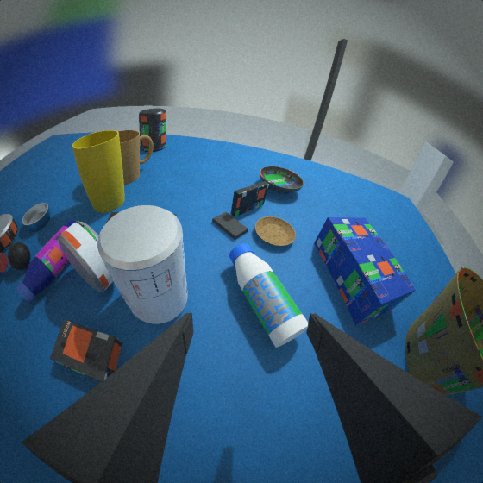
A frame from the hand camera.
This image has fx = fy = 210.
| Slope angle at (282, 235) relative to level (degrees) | 0° |
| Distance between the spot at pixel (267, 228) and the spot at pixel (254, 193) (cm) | 6.3 cm |
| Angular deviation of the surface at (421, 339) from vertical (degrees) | 9° |
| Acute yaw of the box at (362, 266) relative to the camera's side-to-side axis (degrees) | 78° |
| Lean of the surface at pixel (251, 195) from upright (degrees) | 1° |
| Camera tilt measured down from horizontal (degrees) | 45° |
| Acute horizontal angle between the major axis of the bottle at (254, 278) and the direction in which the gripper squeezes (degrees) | 63° |
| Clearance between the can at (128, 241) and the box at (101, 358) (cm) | 3.4 cm |
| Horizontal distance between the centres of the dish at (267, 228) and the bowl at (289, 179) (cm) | 15.7 cm |
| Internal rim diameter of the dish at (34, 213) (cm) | 5.8 cm |
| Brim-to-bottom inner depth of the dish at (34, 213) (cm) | 1.7 cm |
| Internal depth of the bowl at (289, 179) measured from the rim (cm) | 2.3 cm |
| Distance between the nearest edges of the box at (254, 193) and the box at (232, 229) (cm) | 0.8 cm |
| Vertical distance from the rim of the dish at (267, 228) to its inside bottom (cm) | 0.8 cm |
